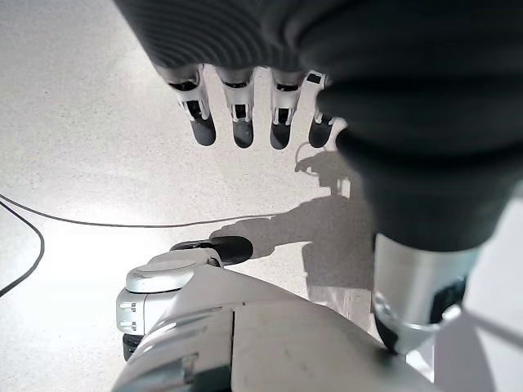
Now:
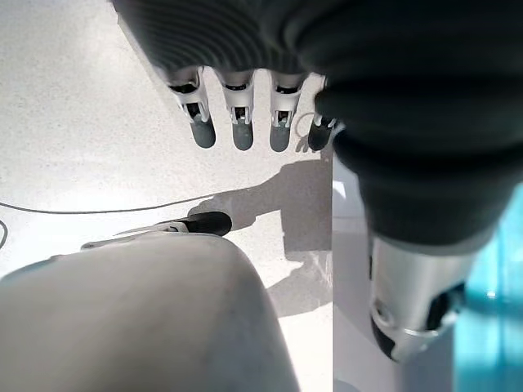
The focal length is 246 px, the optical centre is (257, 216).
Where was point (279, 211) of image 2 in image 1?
[300, 242]
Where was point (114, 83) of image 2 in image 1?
[156, 104]
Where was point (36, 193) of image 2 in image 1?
[65, 202]
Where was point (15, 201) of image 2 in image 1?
[43, 208]
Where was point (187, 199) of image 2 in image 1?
[211, 221]
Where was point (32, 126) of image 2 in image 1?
[71, 136]
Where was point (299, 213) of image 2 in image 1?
[320, 246]
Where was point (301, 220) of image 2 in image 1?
[321, 252]
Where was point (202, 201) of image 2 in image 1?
[225, 224]
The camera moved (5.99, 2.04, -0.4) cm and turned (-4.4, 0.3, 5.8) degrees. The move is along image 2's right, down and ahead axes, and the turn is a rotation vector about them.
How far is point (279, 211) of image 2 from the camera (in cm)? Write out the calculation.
In image 1: (300, 242)
Lens distortion: small
Without the rotation = (300, 242) rotated by (4.4, -0.3, -5.8) degrees = (300, 219)
Disparity in x = 300 - 279 = 21 px
Pixels from centre = 300 - 257 = 43 px
Depth = (focal length × move right - pixels from centre × move ahead) / disparity = (246 × 5.99 - 43 × (-0.4)) / 21 = (1473.54 - (-17.2)) / 21 = 1490.74 / 21 = 71.0 cm
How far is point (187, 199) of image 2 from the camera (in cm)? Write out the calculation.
In image 1: (211, 221)
Lens distortion: small
Without the rotation = (211, 221) rotated by (4.4, -0.3, -5.8) degrees = (209, 207)
Disparity in x = 209 - 187 = 22 px
Pixels from centre = 209 - 257 = -48 px
Depth = (focal length × move right - pixels from centre × move ahead) / disparity = (246 × 5.99 - (-48) × (-0.4)) / 22 = (1473.54 - 19.2) / 22 = 1454.34 / 22 = 66.1 cm
